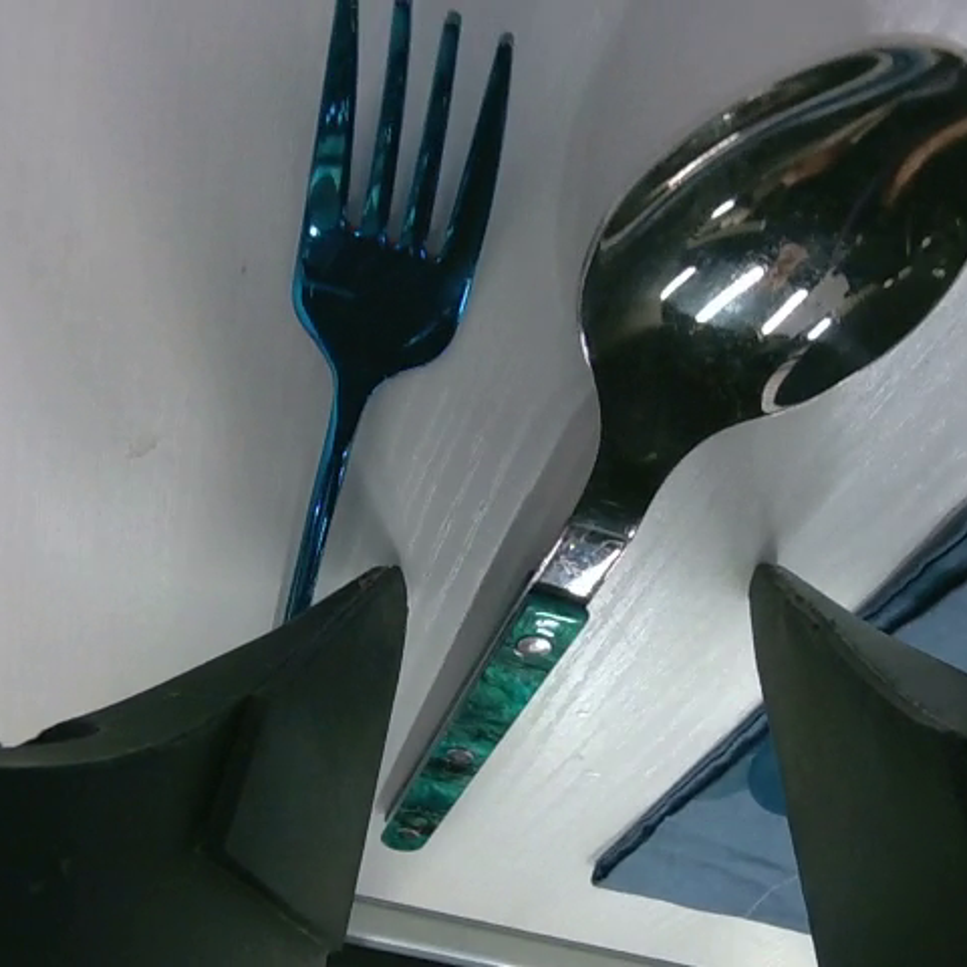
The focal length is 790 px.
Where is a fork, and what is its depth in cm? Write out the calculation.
Location: (369, 262)
Endpoints: (293, 299), (458, 325)
Span in pixels = √((458 - 293)² + (325 - 299)²) = 167 px
Actual span ≈ 2.3 cm
Depth = focal length × actual span / span in pixels = 790 × 2.3 / 167 = 10.9 cm
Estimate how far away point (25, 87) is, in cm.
9.6
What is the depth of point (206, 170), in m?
0.101
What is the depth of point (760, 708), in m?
0.171
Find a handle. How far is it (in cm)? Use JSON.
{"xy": [490, 716], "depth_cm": 16.6}
